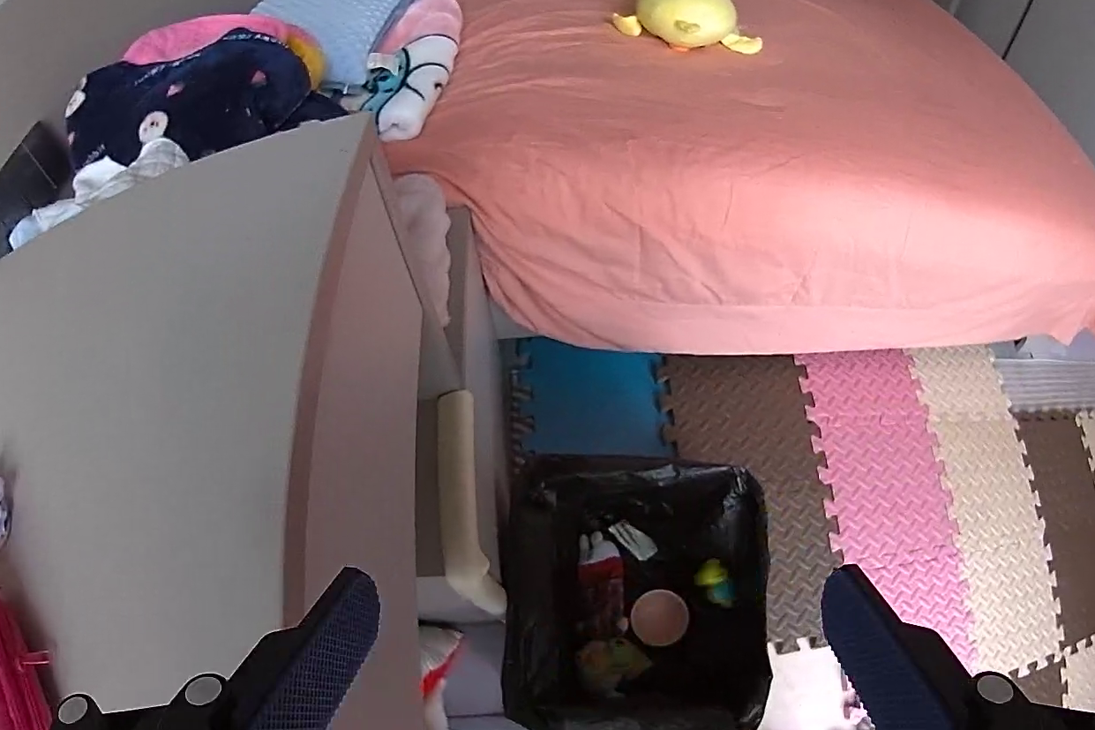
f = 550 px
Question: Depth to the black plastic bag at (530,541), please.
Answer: 69.1 cm

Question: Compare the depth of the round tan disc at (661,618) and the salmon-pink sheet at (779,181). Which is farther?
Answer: the round tan disc

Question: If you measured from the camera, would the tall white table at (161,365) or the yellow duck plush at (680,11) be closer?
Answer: the tall white table

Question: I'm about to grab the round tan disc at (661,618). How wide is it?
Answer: 9.1 cm

